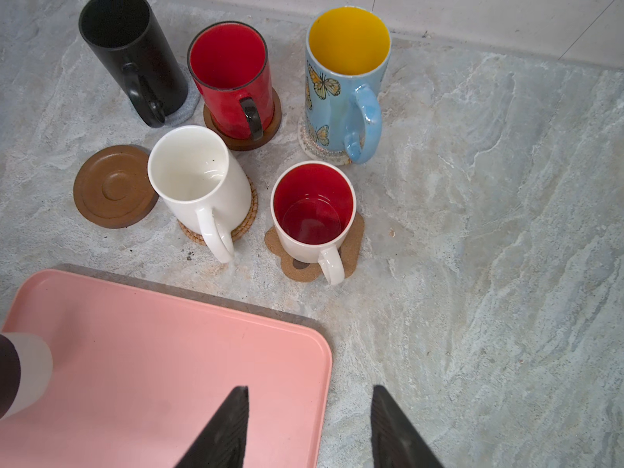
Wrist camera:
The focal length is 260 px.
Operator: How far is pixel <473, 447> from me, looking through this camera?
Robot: 27.8 centimetres
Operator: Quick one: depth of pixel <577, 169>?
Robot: 37.9 centimetres
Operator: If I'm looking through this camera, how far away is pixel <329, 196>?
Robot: 32.0 centimetres
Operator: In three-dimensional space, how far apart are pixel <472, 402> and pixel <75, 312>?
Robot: 47.7 centimetres
